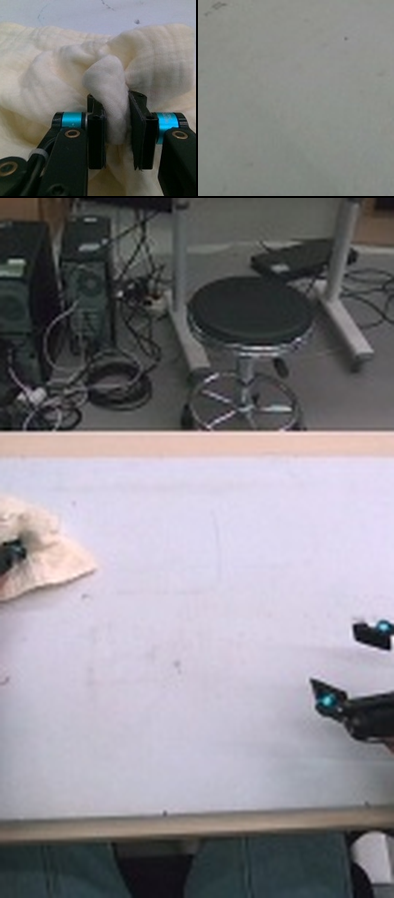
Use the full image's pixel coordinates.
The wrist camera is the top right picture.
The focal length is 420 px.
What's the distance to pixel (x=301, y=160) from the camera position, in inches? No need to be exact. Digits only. 7
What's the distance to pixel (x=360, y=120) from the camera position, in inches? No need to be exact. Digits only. 8
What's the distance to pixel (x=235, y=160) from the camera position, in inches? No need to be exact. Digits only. 7
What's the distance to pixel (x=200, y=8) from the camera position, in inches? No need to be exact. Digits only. 10
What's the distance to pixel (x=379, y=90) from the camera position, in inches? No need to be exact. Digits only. 8
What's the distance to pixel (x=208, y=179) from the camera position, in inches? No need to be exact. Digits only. 7
